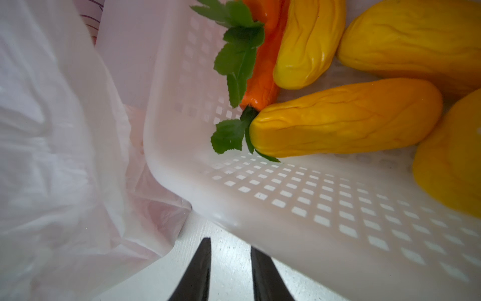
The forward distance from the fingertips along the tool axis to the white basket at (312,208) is 0.6 centimetres.
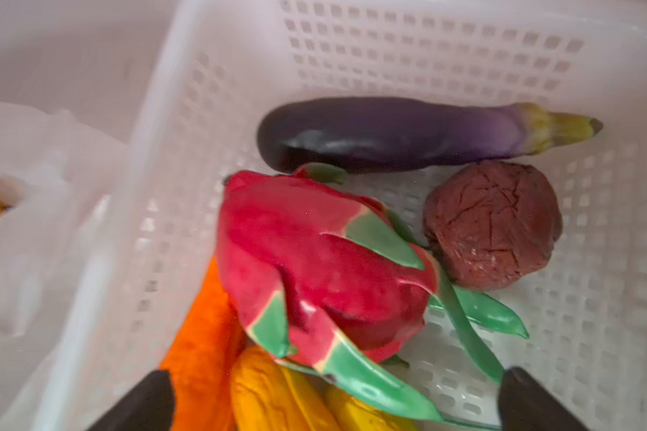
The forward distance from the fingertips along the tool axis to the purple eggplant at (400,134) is 15.6 centimetres.
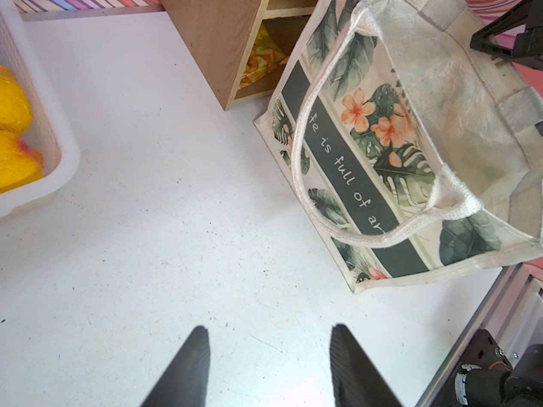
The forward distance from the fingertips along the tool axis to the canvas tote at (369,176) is 21.4 centimetres.
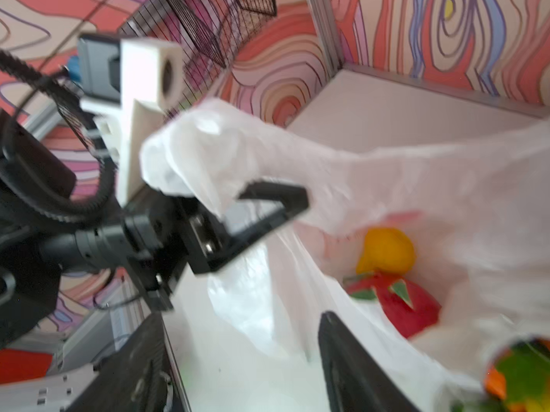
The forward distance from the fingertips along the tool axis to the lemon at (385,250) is 20.2 centimetres.
